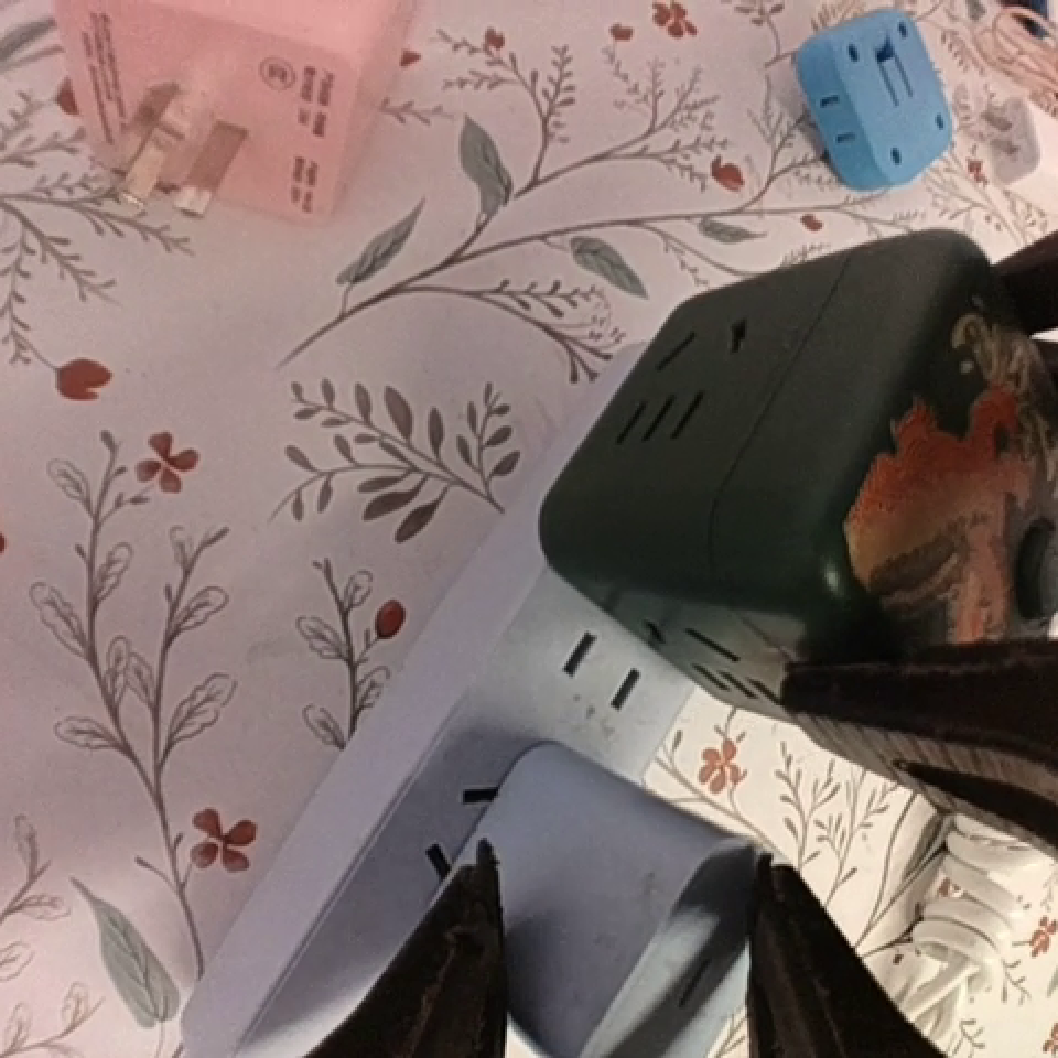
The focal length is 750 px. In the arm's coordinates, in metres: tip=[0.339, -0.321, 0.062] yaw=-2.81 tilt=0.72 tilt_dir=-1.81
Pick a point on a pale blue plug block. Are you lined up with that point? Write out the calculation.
Pale blue plug block: at (611, 929)
Where the gripper would land if it went straight down: (627, 899)
Offset right in the picture ~ -0.006 m
Offset up in the picture ~ -0.001 m
Picture right, in the arm's axes = (cos(yaw), sin(yaw)) = (cos(-2.81), sin(-2.81)) = (-0.946, -0.326)
Picture up, in the arm's axes = (-sin(yaw), cos(yaw)) = (0.326, -0.946)
Move = offset right * picture right + offset up * picture up = -0.006 * (-0.946, -0.326) + (-0.001) * (0.326, -0.946) = (0.005, 0.003) m
Target = tip + move = (0.339, -0.321) + (0.005, 0.003) = (0.344, -0.318) m
Length of the move = sqrt(0.005**2 + 0.003**2) = 0.006 m
Lined up (within 0.02 m)? 0.006 < 0.02, so yes
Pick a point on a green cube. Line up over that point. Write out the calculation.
Green cube: at (807, 463)
Where the gripper would land if it went straight down: (627, 899)
Offset right in the picture ~ 0.004 m
Offset up in the picture ~ 0.054 m
Picture right, in the arm's axes = (cos(yaw), sin(yaw)) = (cos(-2.81), sin(-2.81)) = (-0.946, -0.326)
Picture up, in the arm's axes = (-sin(yaw), cos(yaw)) = (0.326, -0.946)
Move = offset right * picture right + offset up * picture up = 0.004 * (-0.946, -0.326) + 0.054 * (0.326, -0.946) = (0.014, -0.052) m
Target = tip + move = (0.339, -0.321) + (0.014, -0.052) = (0.353, -0.373) m
Length of the move = sqrt(0.014**2 + (-0.052)**2) = 0.054 m
Already lined up (within 0.02 m)? 0.054 >= 0.02, so no
